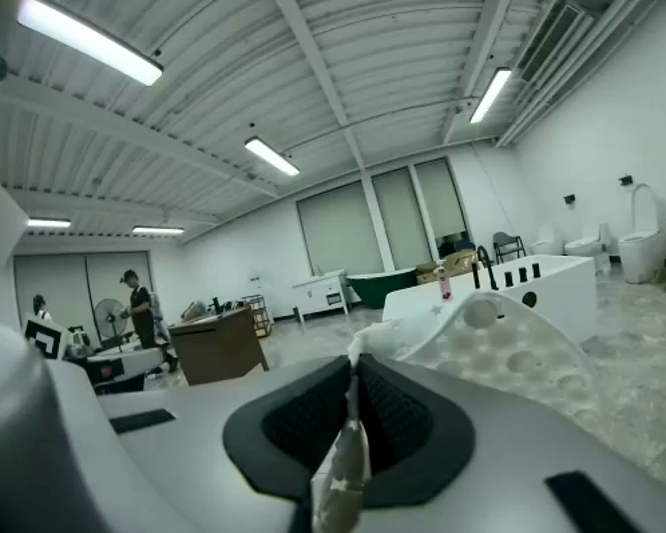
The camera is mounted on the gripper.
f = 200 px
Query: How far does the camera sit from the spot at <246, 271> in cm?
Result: Measured from the camera, the spot at <246, 271> is 487 cm away.
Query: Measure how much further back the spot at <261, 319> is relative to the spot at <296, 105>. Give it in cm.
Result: How much farther the spot at <261, 319> is than the spot at <296, 105> from the camera: 232 cm.
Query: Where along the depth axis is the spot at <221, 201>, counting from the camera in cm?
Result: As far as I can tell, the spot at <221, 201> is 411 cm from the camera.
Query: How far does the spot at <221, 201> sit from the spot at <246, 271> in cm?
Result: Measured point to point, the spot at <246, 271> and the spot at <221, 201> are 173 cm apart.
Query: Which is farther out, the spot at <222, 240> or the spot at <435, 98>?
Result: Checking the spot at <222, 240> against the spot at <435, 98>, the farther from the camera turns out to be the spot at <222, 240>.
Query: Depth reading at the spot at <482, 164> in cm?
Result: The depth of the spot at <482, 164> is 318 cm.
